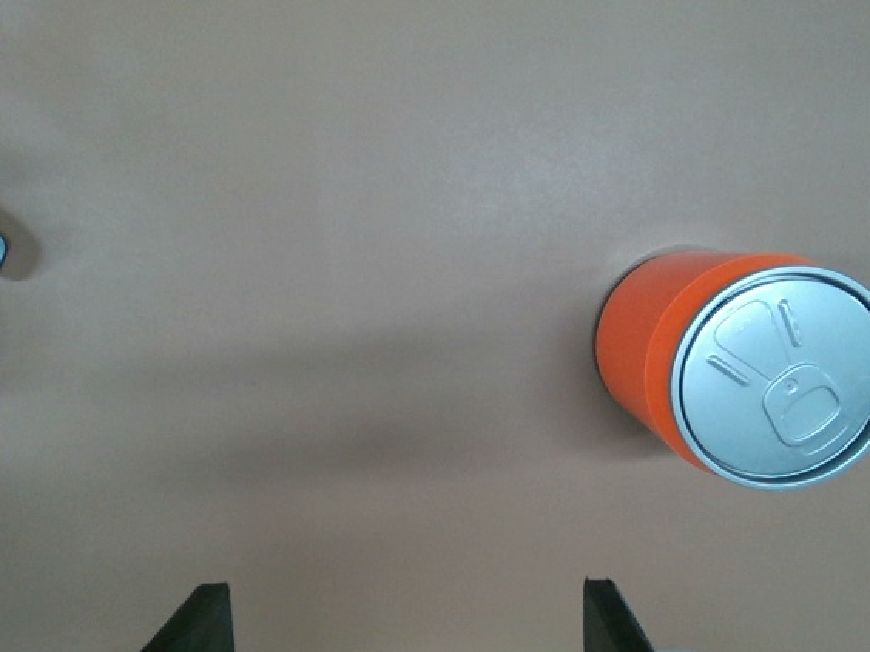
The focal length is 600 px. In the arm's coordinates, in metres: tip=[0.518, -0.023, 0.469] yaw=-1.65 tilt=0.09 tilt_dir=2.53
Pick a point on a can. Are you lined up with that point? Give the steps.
Can: at (758, 361)
Where the gripper would land: (453, 344)
Error right in the image ≈ 0.223 m
Error up in the image ≈ 0.015 m, after correcting for the viewing angle (in raw pixels, the point is below the landing spot)
Image right, in the arm's axes = (cos(yaw), sin(yaw)) = (cos(-1.65), sin(-1.65)) = (-0.079, -0.997)
Image up, in the arm's axes = (-sin(yaw), cos(yaw)) = (0.997, -0.079)
Move = error right * image right + error up * image up = 0.223 * (-0.079, -0.997) + 0.015 * (0.997, -0.079) = (-0.003, -0.224) m
Target = tip + move = (0.518, -0.023) + (-0.003, -0.224) = (0.515, -0.247) m
Distance to move = sqrt((-0.003)^2 + (-0.224)^2) = 0.224 m
Lined up (within 0.02 m)? 0.224 >= 0.02, so no
